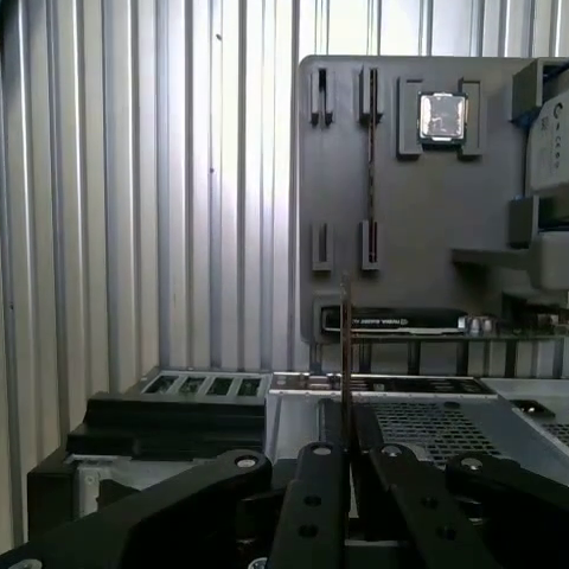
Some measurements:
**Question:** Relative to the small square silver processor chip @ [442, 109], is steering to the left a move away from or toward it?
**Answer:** Away from.

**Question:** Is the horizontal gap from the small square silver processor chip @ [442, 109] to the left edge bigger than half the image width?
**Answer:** Yes.

